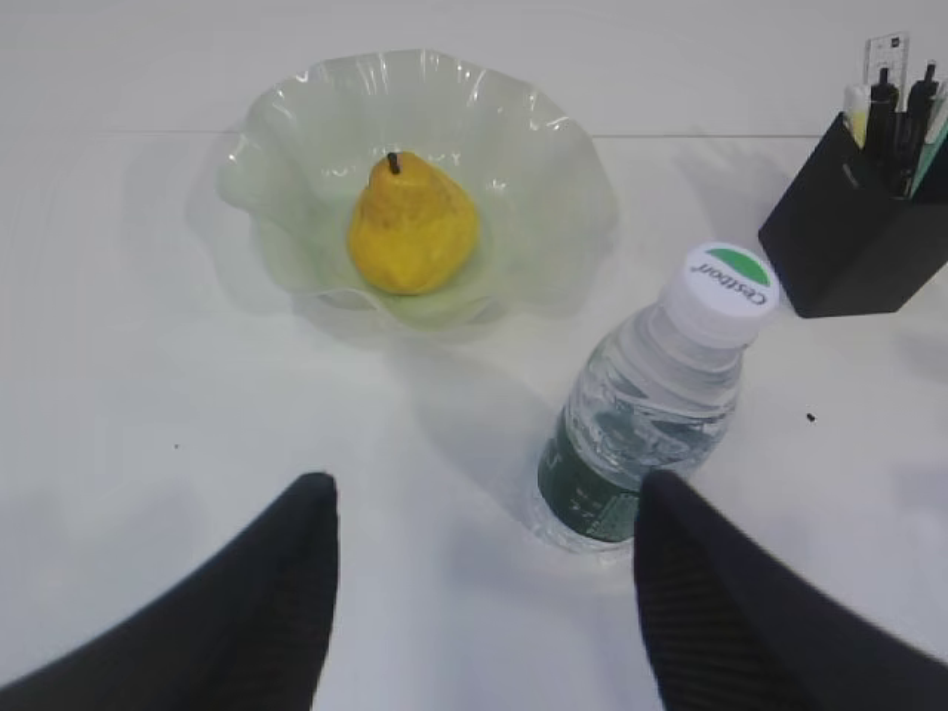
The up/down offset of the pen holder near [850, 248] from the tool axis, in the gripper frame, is 2.9 centimetres down.
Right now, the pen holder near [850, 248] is 36.9 centimetres from the gripper tips.
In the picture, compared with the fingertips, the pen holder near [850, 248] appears higher.
